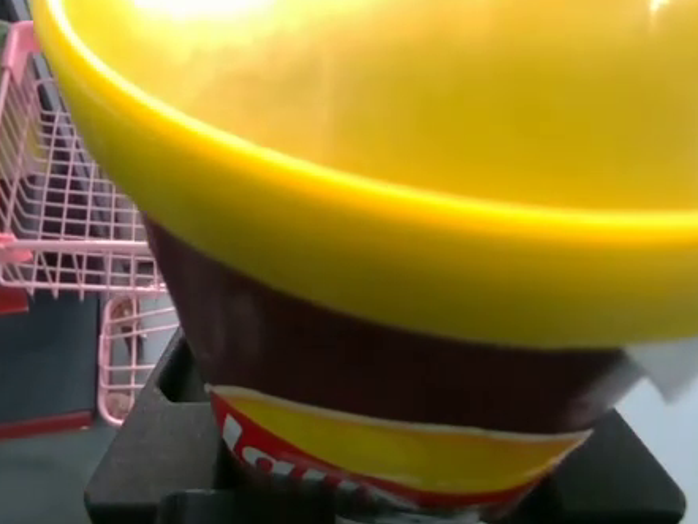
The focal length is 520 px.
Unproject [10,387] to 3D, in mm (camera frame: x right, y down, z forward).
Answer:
(-627, 232, 915)

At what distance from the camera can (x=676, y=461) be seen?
1.296 m

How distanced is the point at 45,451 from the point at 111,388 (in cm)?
20.0

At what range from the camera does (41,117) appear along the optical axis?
1.973 feet

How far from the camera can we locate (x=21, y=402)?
2.982 ft

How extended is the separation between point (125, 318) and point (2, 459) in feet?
1.134

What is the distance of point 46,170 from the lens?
22.68 inches

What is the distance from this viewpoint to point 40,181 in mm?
571

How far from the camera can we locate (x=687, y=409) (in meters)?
1.366

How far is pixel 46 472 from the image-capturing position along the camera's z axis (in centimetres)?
95.4

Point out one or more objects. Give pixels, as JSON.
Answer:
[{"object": "dark red can", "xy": [344, 355]}]

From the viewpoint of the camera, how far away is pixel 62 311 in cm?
99.6

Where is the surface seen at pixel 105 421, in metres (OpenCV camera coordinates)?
(-0.467, 0.307, 0.960)
